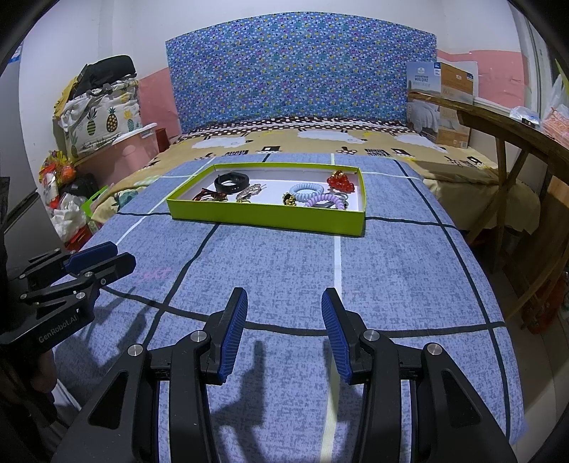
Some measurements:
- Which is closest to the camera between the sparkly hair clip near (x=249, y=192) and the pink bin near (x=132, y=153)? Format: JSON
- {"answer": "sparkly hair clip"}
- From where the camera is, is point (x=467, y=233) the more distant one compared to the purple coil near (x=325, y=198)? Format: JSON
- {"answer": true}
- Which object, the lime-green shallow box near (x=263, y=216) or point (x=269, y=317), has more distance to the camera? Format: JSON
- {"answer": "lime-green shallow box near (x=263, y=216)"}
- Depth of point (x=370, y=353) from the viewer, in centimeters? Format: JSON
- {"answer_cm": 6.7}
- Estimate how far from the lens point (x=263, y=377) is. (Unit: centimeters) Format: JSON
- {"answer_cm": 13.0}
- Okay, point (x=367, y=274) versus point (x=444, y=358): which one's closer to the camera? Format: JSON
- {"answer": "point (x=444, y=358)"}
